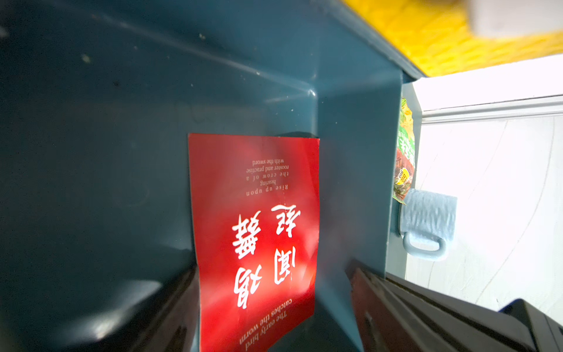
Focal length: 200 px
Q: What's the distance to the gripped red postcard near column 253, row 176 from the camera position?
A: About 3.9 in
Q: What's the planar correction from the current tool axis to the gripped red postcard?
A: 0.5 in to the left, 1.6 in up
